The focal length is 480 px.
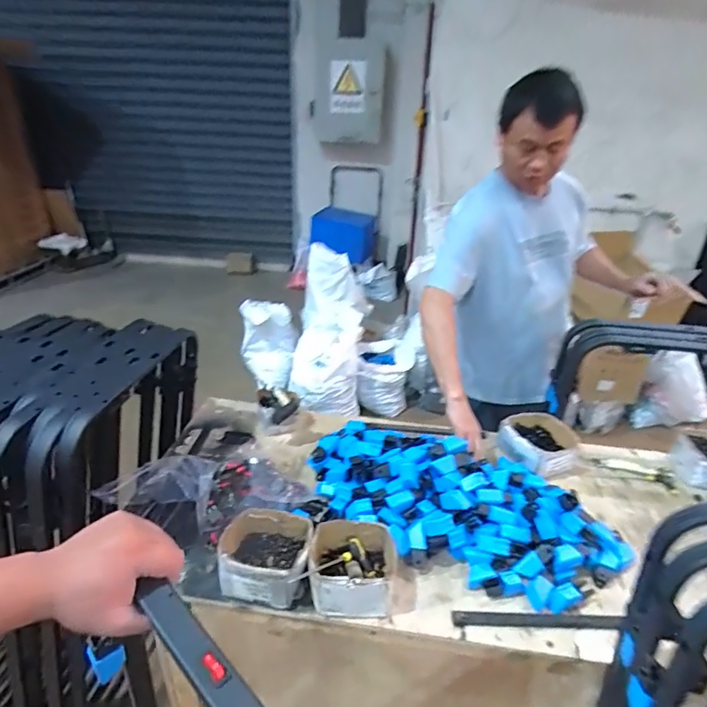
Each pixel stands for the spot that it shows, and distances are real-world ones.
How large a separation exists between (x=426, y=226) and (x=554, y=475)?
197.0 centimetres

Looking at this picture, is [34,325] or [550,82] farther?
[34,325]

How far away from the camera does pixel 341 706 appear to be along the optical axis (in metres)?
0.950

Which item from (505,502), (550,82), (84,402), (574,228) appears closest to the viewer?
(84,402)

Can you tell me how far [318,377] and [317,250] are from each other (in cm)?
78.5

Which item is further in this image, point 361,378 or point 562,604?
point 361,378

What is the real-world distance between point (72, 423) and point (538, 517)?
88.0 centimetres

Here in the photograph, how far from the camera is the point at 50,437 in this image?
845mm

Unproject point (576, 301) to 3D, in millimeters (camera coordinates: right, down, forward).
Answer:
(1001, -235, 2173)

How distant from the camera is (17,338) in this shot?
1.160 m

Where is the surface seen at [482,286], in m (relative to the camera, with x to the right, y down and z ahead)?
(0.352, -0.184, 1.321)

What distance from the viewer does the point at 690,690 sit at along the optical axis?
57.3 centimetres

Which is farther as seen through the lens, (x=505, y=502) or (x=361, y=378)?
(x=361, y=378)

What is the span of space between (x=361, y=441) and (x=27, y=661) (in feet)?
3.439

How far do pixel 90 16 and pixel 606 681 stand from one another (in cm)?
120.9

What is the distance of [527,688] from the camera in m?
0.856

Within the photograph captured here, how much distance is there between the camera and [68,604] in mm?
428

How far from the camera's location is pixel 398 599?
872mm

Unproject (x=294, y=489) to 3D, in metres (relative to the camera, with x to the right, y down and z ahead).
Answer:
(-0.130, 0.298, 1.062)

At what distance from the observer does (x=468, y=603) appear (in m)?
0.875

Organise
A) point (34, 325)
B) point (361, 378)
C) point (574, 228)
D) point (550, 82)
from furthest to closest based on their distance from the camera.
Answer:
point (361, 378)
point (574, 228)
point (34, 325)
point (550, 82)

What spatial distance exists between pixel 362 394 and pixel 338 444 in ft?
5.197

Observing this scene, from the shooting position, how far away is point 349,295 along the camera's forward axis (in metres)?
2.790
